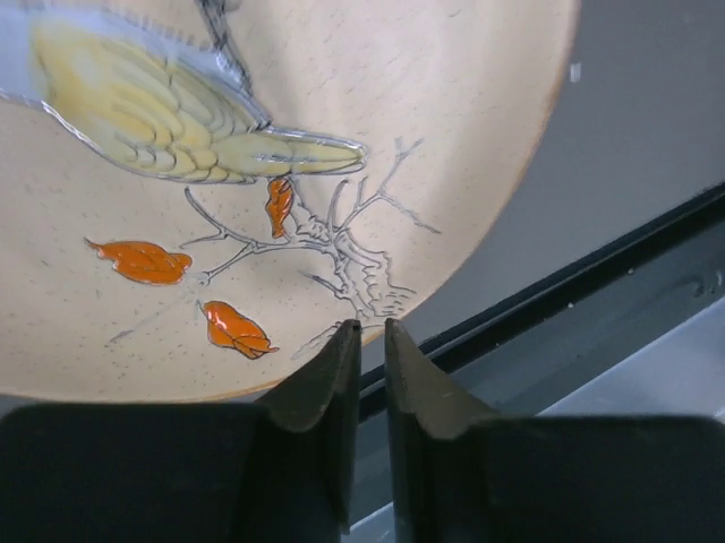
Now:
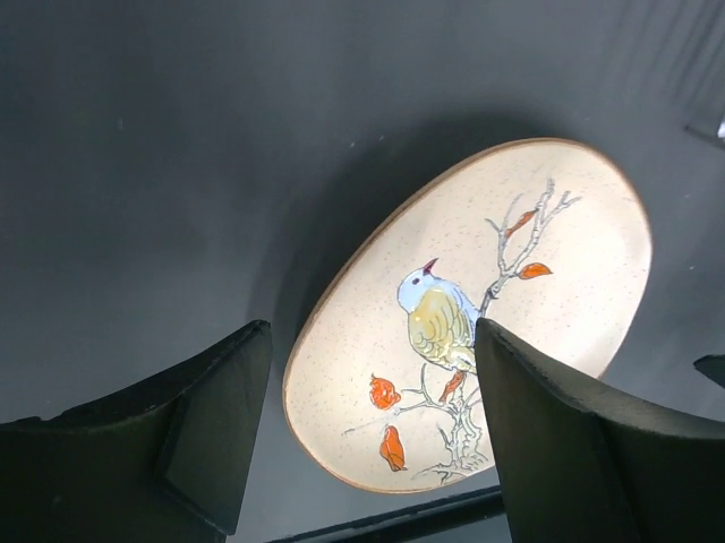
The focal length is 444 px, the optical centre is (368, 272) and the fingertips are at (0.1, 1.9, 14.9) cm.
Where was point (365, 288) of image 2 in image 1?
out of view
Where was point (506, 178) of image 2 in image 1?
out of view
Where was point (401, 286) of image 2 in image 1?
out of view
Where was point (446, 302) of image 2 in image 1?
[115, 55]
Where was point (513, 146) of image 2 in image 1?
out of view
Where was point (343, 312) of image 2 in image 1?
out of view
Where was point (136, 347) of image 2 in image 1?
out of view
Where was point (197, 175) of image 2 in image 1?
out of view
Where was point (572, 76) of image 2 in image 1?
out of view
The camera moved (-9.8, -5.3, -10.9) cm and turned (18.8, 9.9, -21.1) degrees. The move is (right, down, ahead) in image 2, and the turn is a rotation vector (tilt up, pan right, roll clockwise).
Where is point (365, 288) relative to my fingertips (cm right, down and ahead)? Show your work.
In image 1: out of view, so can't triangulate
Depth by eye ≈ 18.5 cm
Right of the camera = (x - centre x) * depth / focal length = (365 - 368) * 18.5 / 444 = -0.1 cm
Down from the camera = (y - centre y) * depth / focal length = (288 - 272) * 18.5 / 444 = 0.7 cm
Offset = (right, down, depth) - fingertips = (-0.1, 0.7, 18.5) - (0.1, 1.9, 14.9) = (-0.2, -1.2, 3.6) cm
Between the fingers? no
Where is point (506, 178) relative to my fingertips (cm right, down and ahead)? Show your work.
In image 1: out of view, so can't triangulate
Depth by eye ≈ 18.1 cm
Right of the camera = (x - centre x) * depth / focal length = (506 - 368) * 18.1 / 444 = 5.6 cm
Down from the camera = (y - centre y) * depth / focal length = (178 - 272) * 18.1 / 444 = -3.8 cm
Offset = (right, down, depth) - fingertips = (5.6, -3.8, 18.1) - (0.1, 1.9, 14.9) = (5.5, -5.7, 3.2) cm
Between the fingers? no
